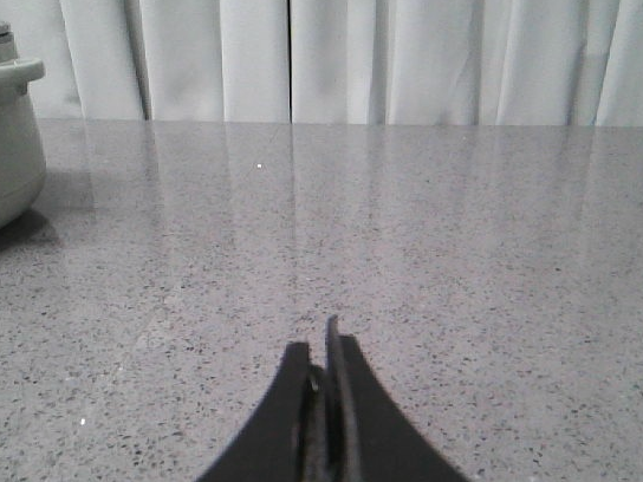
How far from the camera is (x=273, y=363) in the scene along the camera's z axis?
0.928 feet

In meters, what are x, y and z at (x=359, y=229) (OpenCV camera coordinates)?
(0.029, -0.008, 0.435)

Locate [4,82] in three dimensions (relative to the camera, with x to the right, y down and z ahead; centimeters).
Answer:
(-19.0, -9.5, 34.7)

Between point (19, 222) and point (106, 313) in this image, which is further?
point (19, 222)

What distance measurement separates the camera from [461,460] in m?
0.227

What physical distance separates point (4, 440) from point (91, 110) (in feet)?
2.053

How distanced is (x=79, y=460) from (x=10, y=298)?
15.3cm

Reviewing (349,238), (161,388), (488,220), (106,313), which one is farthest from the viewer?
(488,220)

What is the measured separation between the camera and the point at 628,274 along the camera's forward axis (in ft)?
1.212

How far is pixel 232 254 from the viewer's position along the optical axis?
0.394 m

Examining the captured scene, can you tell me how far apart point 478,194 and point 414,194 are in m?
0.055

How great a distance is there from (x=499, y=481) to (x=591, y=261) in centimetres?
21.4

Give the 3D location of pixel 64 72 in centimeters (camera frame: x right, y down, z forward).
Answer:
(-33.8, -22.2, 76.0)

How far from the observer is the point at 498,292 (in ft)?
1.142

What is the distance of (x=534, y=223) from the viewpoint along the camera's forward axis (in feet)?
1.461

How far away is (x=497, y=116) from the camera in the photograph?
74.7cm

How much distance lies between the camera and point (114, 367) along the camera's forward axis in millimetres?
279

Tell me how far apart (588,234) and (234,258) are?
254mm

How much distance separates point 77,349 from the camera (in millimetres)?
293

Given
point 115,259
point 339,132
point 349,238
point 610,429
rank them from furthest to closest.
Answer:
1. point 339,132
2. point 349,238
3. point 115,259
4. point 610,429

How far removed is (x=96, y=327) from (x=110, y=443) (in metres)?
0.092

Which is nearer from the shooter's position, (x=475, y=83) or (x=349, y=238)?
(x=349, y=238)

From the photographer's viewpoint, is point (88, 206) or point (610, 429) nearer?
point (610, 429)
